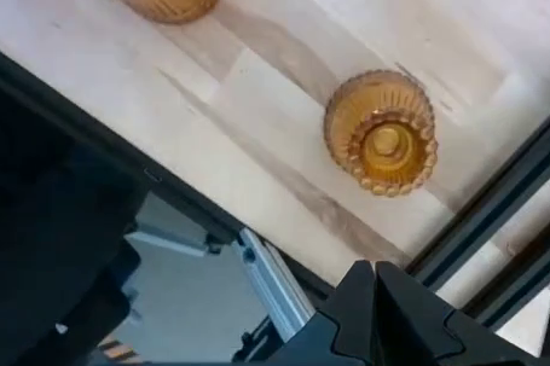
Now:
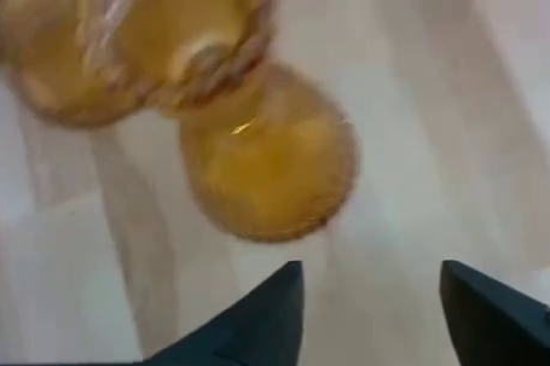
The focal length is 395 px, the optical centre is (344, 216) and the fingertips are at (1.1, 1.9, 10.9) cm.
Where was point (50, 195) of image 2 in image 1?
[219, 68]
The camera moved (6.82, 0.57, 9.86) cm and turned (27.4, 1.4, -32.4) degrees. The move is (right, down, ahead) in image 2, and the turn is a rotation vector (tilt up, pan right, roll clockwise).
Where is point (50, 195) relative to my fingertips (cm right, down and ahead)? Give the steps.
Same point in image 1: (219, 68)
Lens distortion: small
Without the rotation = (219, 68) rotated by (-27.4, -1.4, 32.4) degrees = (261, 212)
Disparity in x = 261 - 50 = 211 px
Pixels from centre = 261 - 344 = -83 px
Depth = (focal length * move right - pixels from centre * move ahead) / disparity = (395 * 6.82 - (-83) * 9.86) / 211 = (2693.9 - (-818.38)) / 211 = 3512.28 / 211 = 16.6 cm
Right of the camera = (x - centre x) * depth / focal length = (50 - 344) * 16.6 / 395 = -12.4 cm
Down from the camera = (y - centre y) * depth / focal length = (195 - 216) * 16.6 / 395 = -0.9 cm
Offset = (right, down, depth) - fingertips = (-12.4, -0.9, 16.6) - (1.1, 1.9, 10.9) = (-13.5, -2.8, 5.7) cm
Between the fingers? no
